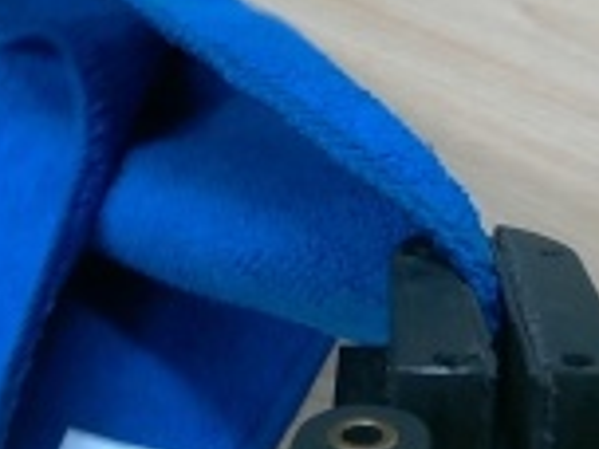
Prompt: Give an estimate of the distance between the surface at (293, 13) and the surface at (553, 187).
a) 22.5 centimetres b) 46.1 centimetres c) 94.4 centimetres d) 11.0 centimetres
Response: d) 11.0 centimetres

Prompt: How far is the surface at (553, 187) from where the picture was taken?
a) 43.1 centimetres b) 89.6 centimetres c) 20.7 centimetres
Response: c) 20.7 centimetres

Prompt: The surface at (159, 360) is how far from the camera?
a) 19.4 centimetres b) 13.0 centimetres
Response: a) 19.4 centimetres

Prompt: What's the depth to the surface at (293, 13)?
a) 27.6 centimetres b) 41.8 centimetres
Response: a) 27.6 centimetres

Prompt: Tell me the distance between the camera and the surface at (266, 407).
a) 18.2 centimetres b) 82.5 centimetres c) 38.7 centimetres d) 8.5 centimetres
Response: a) 18.2 centimetres

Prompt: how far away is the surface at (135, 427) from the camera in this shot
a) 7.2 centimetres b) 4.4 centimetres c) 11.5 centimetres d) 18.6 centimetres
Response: d) 18.6 centimetres

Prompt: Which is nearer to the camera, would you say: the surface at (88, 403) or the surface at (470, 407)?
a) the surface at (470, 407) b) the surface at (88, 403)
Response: a) the surface at (470, 407)

